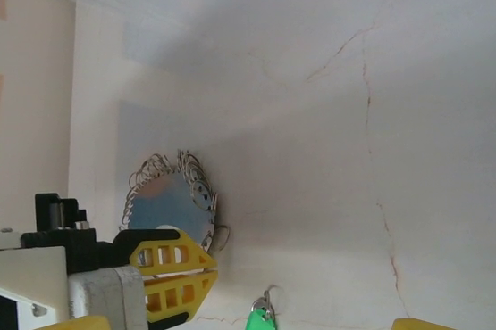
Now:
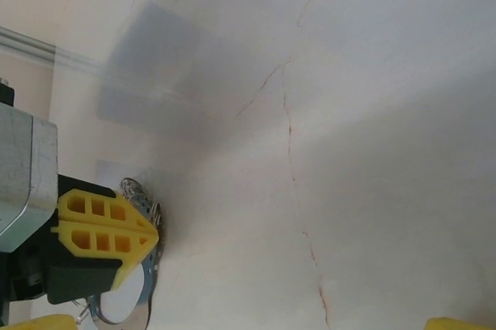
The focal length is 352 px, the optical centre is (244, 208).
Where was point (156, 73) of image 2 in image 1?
[208, 22]
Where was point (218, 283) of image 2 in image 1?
[279, 242]
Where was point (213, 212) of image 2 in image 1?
[275, 175]
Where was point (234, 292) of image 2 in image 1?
[297, 252]
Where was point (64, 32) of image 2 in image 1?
out of view
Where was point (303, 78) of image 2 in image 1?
[388, 48]
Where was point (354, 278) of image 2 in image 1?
[429, 252]
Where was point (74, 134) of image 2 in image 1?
[107, 77]
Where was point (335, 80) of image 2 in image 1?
[426, 55]
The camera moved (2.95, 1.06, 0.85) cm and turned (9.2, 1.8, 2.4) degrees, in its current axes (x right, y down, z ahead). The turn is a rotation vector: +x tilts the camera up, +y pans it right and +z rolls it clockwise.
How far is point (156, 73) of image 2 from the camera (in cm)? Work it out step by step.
Match in image 1: (208, 22)
Lens distortion: small
With the camera's turn undone = (208, 22) rotated by (-9.2, -1.8, -2.4) degrees = (193, 90)
Parallax in x = 193 − 156 = 37 px
Pixels from centre = 193 − 244 = -51 px
Depth = (focal length × move right − pixels from centre × move ahead) ÷ parallax = (352 × 2.95 − (-51) × 0.85) ÷ 37 = (1038.4 − (-43.35)) ÷ 37 = 1081.75 ÷ 37 = 29.2 cm
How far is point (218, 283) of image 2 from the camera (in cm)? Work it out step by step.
Match in image 1: (279, 242)
Lens distortion: small
With the camera's turn undone = (279, 242) rotated by (-9.2, -1.8, -2.4) degrees = (271, 299)
Parallax in x = 271 − 218 = 53 px
Pixels from centre = 271 − 244 = 27 px
Depth = (focal length × move right − pixels from centre × move ahead) ÷ parallax = (352 × 2.95 − 27 × 0.85) ÷ 53 = (1038.4 − 22.95) ÷ 53 = 1015.45 ÷ 53 = 19.2 cm
